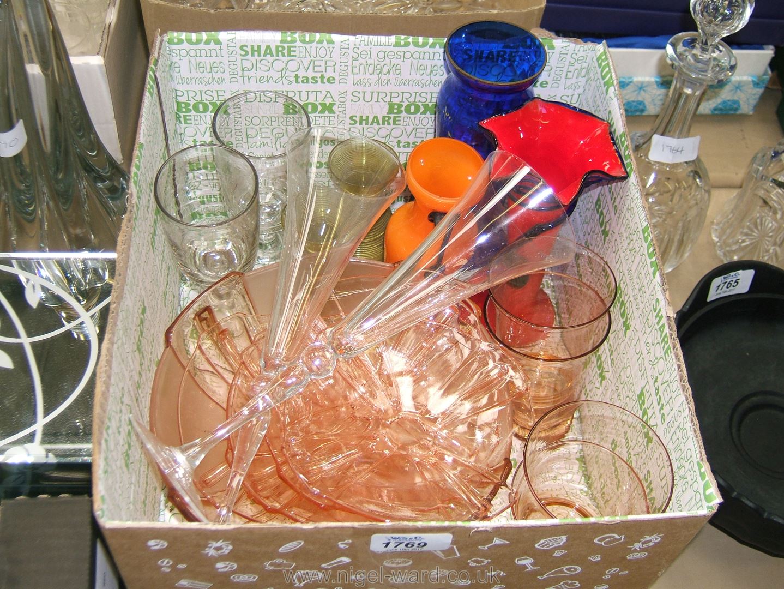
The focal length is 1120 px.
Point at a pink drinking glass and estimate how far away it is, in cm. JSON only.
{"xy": [553, 328], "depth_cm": 68.4}
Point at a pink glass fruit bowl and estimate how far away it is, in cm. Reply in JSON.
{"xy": [345, 417], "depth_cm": 67.5}
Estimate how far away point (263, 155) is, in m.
0.800
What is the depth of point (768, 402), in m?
0.795
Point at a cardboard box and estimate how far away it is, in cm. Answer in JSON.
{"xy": [658, 78], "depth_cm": 99.3}
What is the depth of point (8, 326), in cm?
71.5
